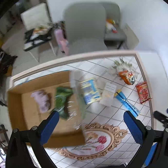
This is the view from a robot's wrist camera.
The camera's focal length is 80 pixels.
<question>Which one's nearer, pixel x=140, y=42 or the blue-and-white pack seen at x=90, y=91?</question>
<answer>blue-and-white pack seen at x=90, y=91</answer>
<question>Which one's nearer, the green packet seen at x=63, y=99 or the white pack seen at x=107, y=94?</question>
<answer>green packet</answer>
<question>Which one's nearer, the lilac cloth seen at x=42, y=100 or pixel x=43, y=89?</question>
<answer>lilac cloth seen at x=42, y=100</answer>
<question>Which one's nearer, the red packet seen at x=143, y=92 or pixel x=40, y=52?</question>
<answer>red packet seen at x=143, y=92</answer>
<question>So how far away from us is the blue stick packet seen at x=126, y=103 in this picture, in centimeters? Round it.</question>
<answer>32</answer>
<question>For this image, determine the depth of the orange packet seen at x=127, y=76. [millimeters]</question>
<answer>329</answer>
